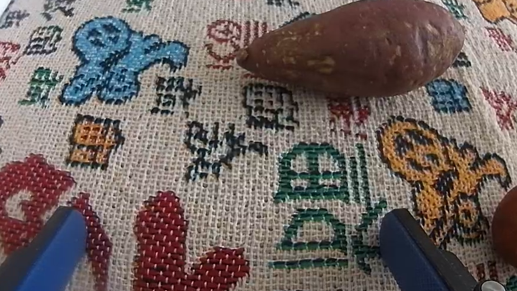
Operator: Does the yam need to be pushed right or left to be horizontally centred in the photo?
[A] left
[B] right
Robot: A
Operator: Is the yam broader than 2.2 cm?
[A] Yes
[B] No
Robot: A
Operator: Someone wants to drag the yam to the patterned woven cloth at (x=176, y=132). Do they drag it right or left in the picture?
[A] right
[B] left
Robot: B
